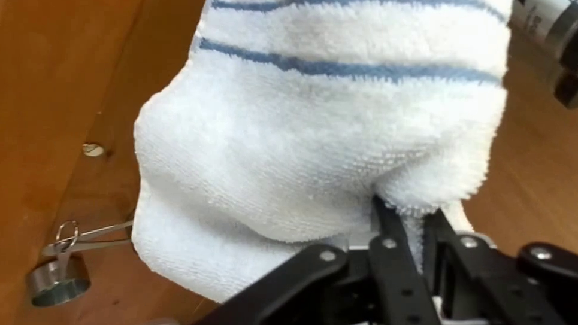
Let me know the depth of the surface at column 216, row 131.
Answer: 15 centimeters, roughly.
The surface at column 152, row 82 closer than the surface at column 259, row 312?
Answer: Nope
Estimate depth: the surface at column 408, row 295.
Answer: Depth: 9 centimeters.
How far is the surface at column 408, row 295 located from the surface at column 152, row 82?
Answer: Somewhere around 35 centimeters.
